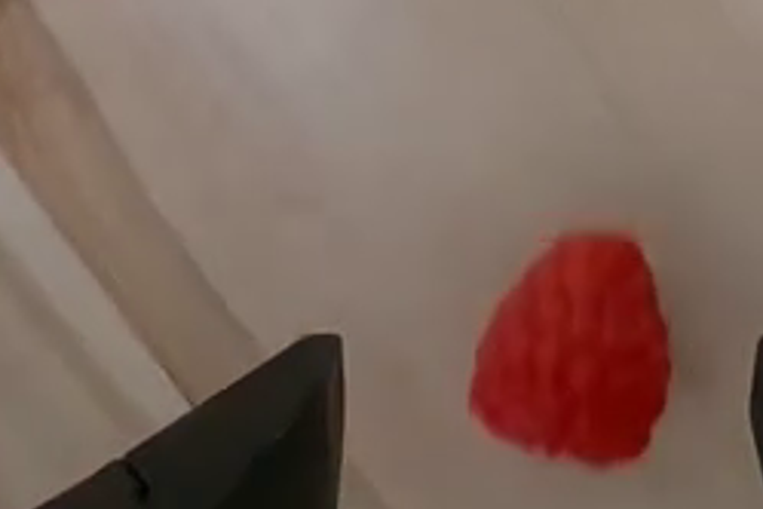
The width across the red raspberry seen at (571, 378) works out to 2.2 cm.
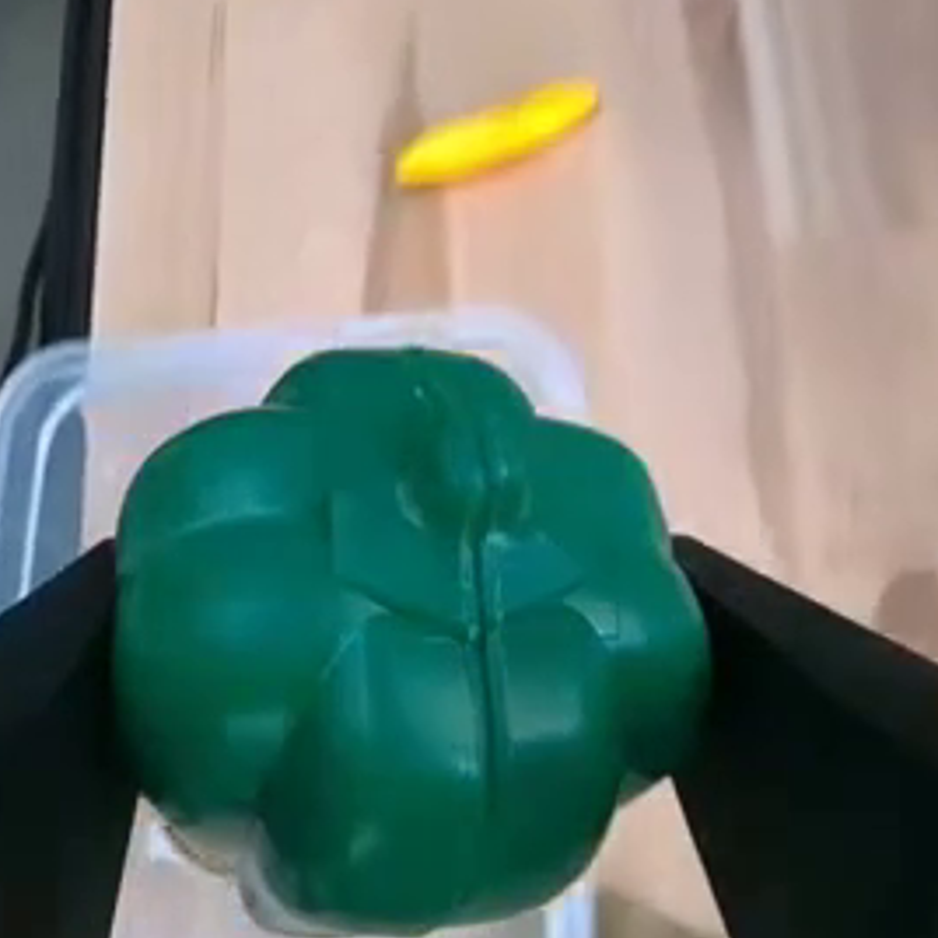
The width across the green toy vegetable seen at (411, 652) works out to 4.4 cm.
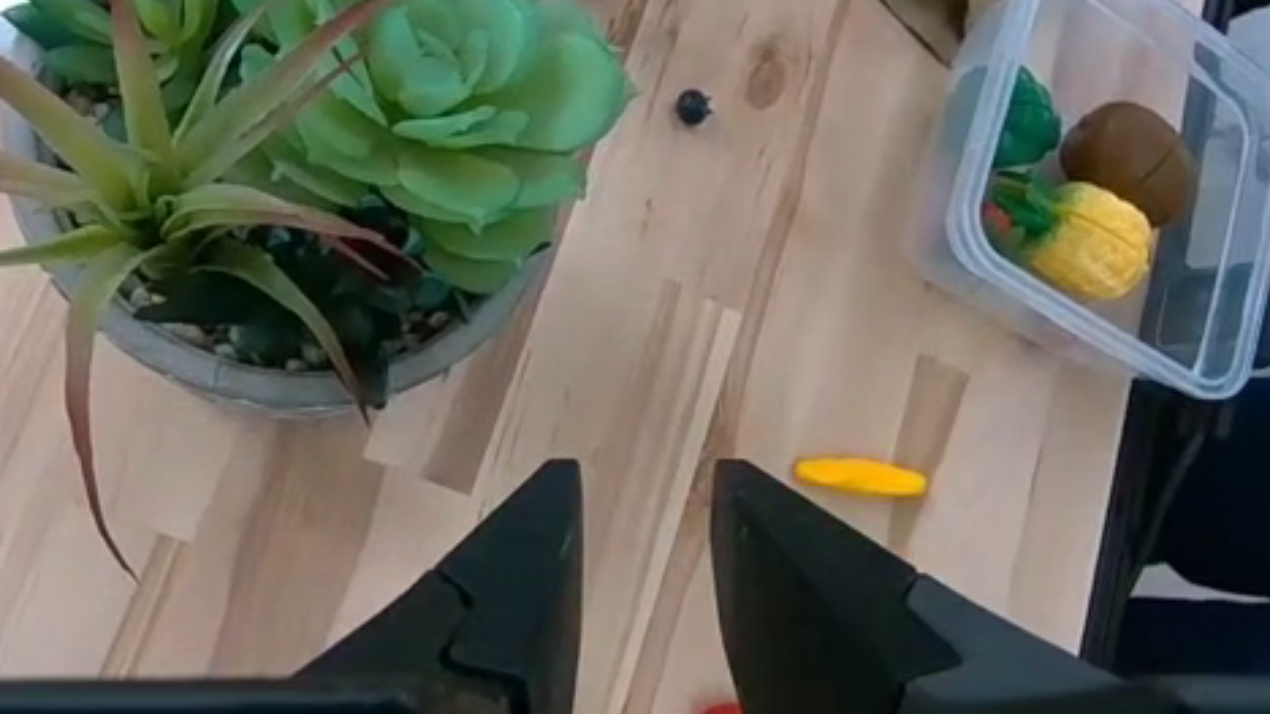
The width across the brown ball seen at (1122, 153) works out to 4.2 cm.
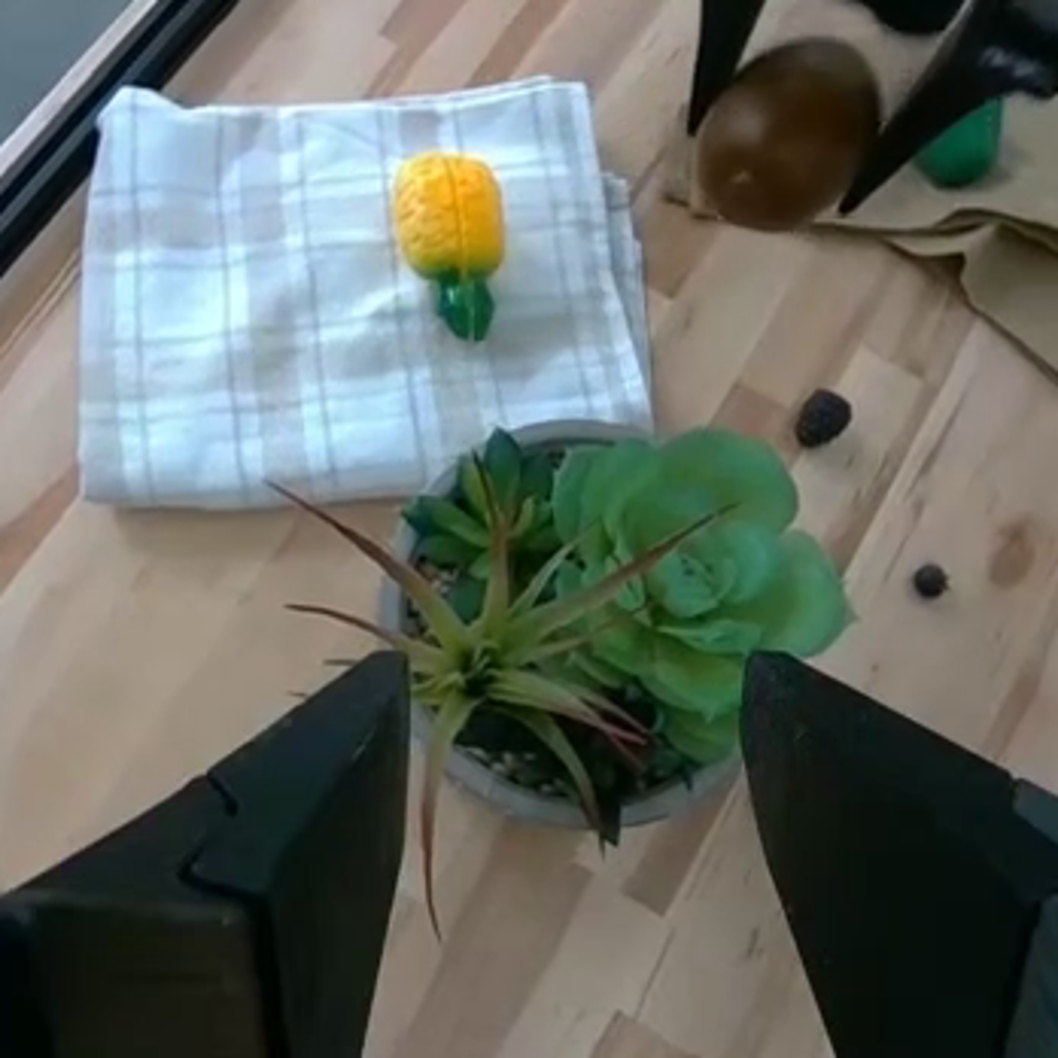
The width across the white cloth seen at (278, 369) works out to 25.5 cm.
